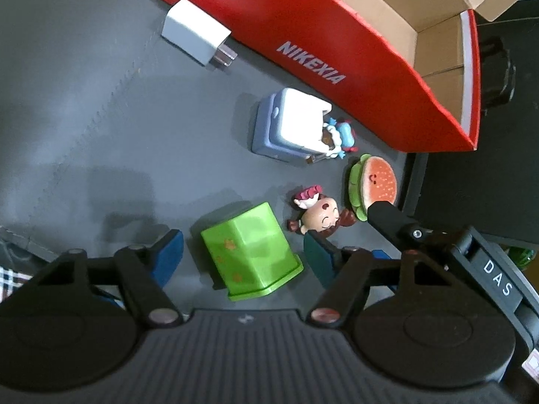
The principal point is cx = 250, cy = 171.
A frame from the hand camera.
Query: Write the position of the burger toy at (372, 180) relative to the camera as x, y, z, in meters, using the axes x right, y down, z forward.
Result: (0.120, 0.008, 0.243)
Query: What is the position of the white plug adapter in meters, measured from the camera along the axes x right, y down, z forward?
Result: (-0.041, -0.108, 0.190)
